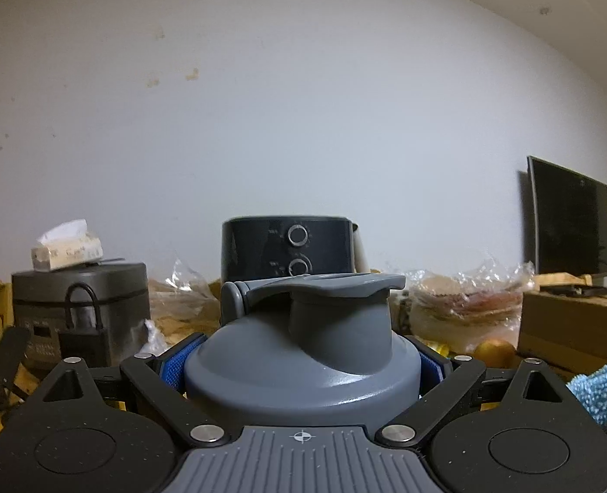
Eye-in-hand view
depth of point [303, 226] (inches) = 21
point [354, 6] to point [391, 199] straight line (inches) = 34
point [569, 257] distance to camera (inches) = 47
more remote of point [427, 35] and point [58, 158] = point [427, 35]
